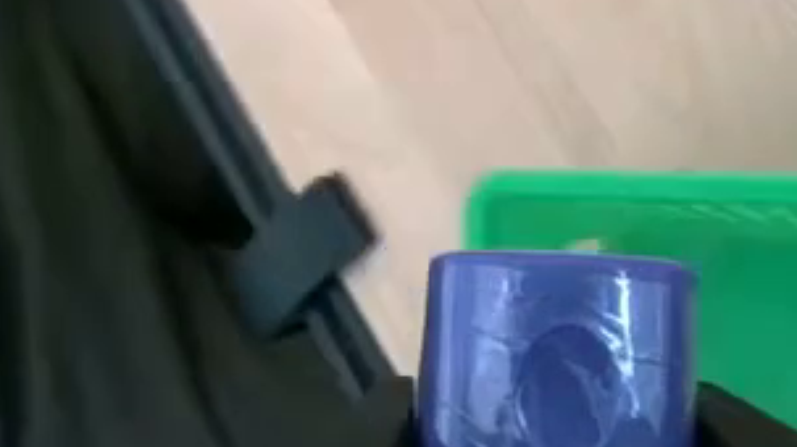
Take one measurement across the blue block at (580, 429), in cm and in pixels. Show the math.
Physical span ~ 2.8 cm
Opposite edges: (418, 428), (692, 431)
Span in pixels = sqrt((692 - 418)**2 + (431 - 428)**2) = 274 px
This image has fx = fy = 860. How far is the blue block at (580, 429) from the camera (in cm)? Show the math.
Depth = focal length * physical span / span in pixels = 860 * 2.8 / 274 = 8.8 cm
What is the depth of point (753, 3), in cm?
19.0
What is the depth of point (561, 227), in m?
0.179
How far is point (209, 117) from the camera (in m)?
0.275
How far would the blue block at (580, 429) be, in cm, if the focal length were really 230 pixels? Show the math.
Depth = focal length * physical span / span in pixels = 230 * 2.8 / 274 = 2.4 cm
